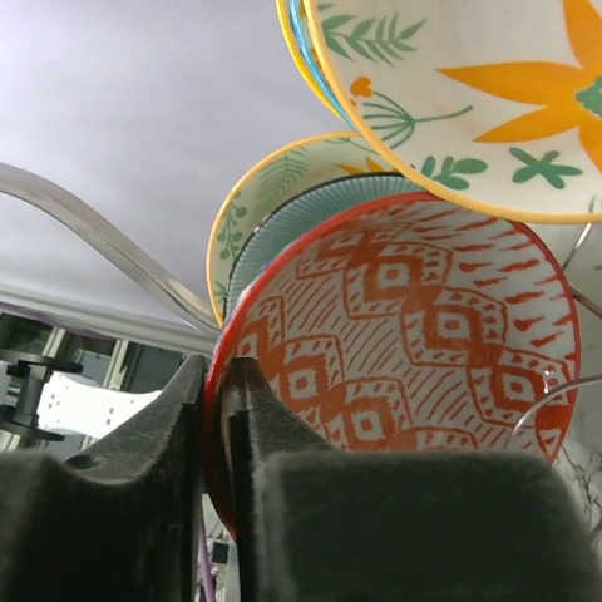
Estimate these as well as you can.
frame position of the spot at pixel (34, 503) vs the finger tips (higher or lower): lower
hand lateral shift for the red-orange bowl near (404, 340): 6 cm right
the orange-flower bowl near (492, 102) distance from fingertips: 11 cm
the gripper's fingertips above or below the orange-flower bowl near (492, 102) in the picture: below
